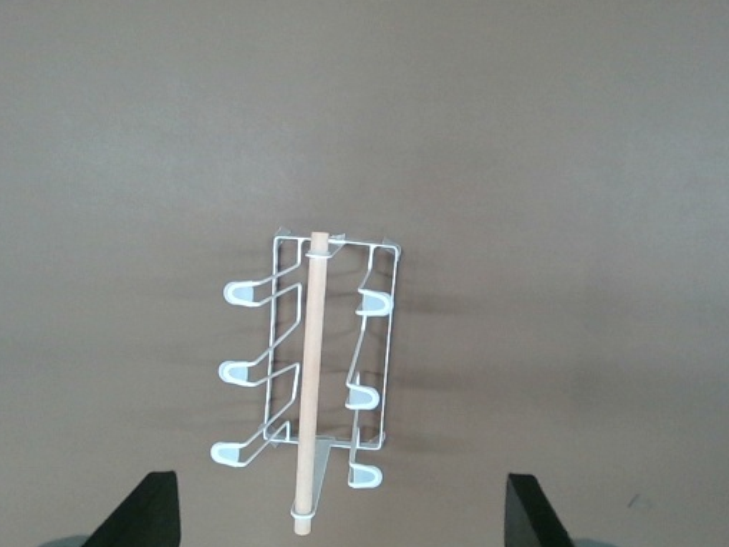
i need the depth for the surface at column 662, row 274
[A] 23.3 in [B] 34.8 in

[A] 23.3 in

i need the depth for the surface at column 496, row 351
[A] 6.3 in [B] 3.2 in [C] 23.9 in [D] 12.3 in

[C] 23.9 in

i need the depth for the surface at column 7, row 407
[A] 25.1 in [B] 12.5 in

[A] 25.1 in

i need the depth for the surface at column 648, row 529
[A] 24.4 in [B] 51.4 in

[A] 24.4 in

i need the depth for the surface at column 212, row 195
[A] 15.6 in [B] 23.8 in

[B] 23.8 in

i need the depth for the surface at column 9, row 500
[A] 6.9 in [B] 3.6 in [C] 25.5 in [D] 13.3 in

[C] 25.5 in

